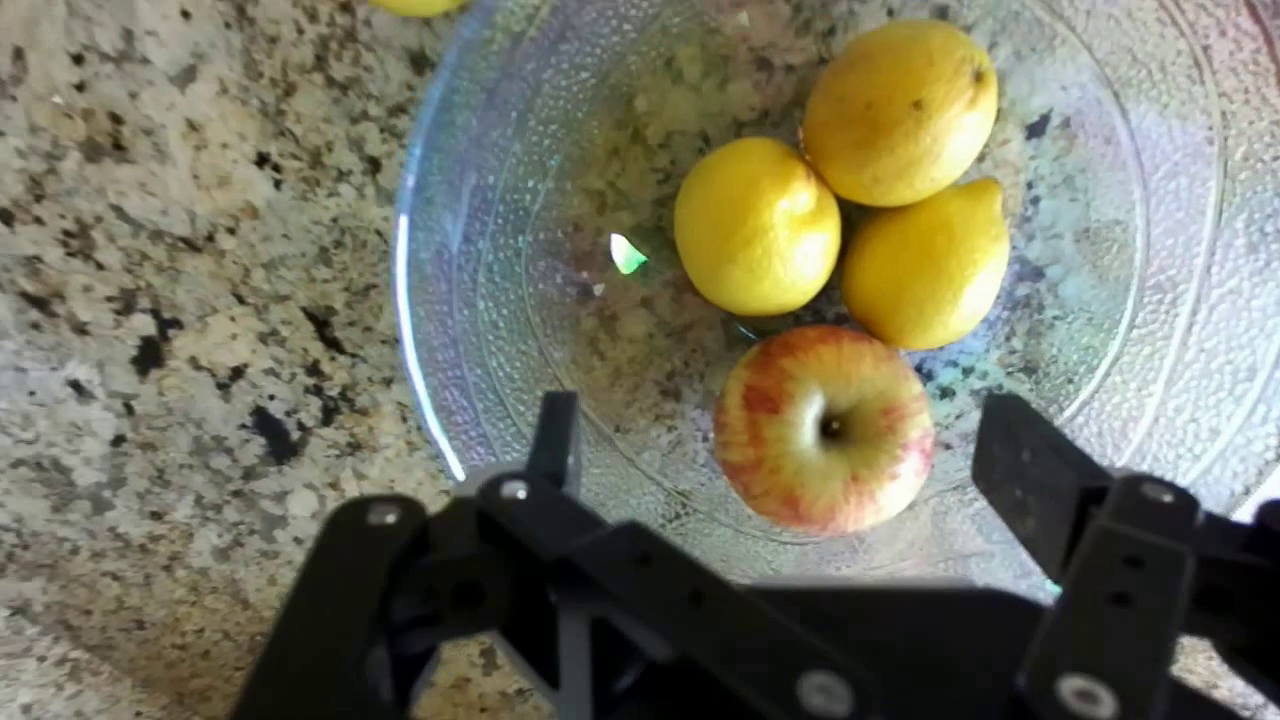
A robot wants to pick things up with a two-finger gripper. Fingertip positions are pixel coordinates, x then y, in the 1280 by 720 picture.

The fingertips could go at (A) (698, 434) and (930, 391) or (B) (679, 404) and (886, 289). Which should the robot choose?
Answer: A

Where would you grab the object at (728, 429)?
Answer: [[707, 458], [928, 377]]

